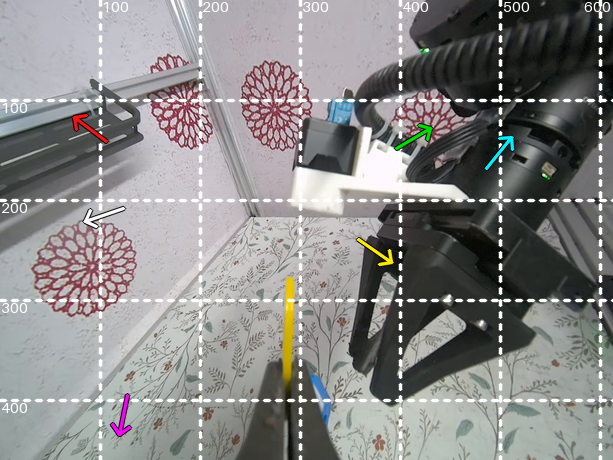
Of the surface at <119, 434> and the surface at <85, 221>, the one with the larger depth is the surface at <85, 221>.
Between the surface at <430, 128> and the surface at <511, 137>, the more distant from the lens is the surface at <430, 128>.
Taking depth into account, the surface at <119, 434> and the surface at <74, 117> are 48.6 cm apart.
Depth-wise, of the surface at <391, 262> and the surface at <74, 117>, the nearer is the surface at <391, 262>.
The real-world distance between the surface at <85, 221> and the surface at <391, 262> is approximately 54.4 cm.
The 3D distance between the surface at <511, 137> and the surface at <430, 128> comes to 48.7 cm.
